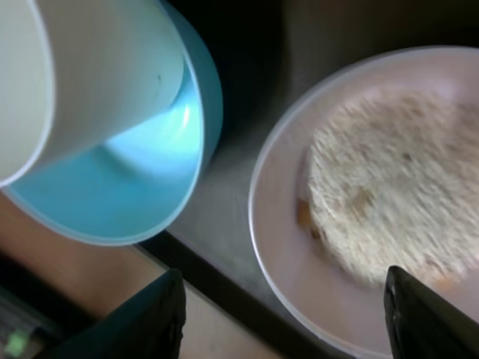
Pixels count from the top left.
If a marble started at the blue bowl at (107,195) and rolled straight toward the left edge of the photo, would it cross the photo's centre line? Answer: no
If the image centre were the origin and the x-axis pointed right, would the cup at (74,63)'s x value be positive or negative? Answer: negative
